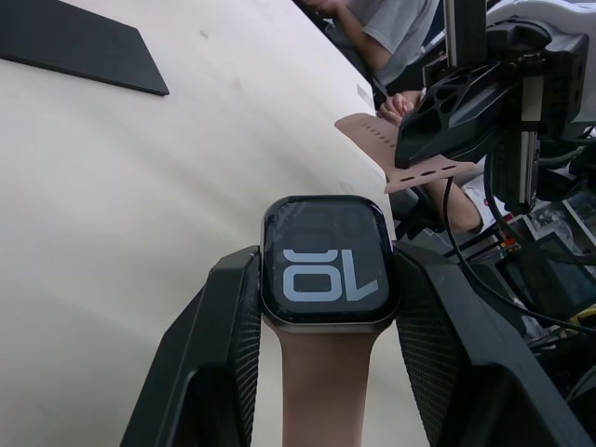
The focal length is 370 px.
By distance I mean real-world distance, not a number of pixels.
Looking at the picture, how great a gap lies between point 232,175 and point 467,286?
177 mm

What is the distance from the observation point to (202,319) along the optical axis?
6.6 cm

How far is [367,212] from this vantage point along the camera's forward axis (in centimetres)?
10.3

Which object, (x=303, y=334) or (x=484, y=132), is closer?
(x=303, y=334)

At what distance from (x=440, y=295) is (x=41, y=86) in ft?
0.627

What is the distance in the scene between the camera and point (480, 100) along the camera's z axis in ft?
0.438

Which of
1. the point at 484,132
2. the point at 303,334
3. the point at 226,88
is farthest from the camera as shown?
the point at 226,88

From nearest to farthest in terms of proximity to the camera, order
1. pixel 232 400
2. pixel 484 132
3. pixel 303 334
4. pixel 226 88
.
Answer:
1. pixel 232 400
2. pixel 303 334
3. pixel 484 132
4. pixel 226 88

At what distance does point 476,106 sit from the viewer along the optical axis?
0.130 m

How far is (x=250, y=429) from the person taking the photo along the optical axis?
72mm

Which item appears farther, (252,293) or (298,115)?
(298,115)

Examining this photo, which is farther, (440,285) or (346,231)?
(346,231)

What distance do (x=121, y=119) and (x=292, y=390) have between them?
165 millimetres

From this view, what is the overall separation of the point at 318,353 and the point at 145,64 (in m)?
0.219

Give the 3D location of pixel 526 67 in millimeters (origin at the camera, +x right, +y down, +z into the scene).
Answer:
(91, -61, 143)

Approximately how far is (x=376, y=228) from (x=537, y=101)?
0.333 ft

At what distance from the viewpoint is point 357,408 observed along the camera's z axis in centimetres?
8.9

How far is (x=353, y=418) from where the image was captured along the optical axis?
9.0cm

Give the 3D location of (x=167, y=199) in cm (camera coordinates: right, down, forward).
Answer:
(-6.2, -1.0, 17.5)

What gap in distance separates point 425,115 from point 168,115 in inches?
6.17

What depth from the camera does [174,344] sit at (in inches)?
2.49

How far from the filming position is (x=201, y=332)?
0.208ft

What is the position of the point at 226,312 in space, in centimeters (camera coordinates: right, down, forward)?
(-1.3, 1.7, 6.7)
